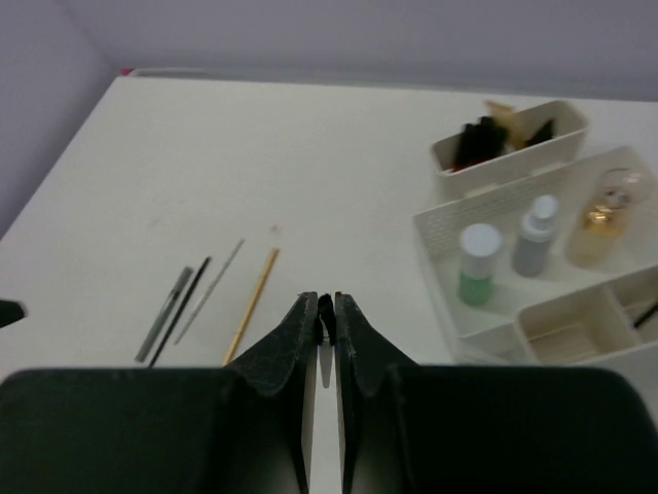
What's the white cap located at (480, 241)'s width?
27mm.
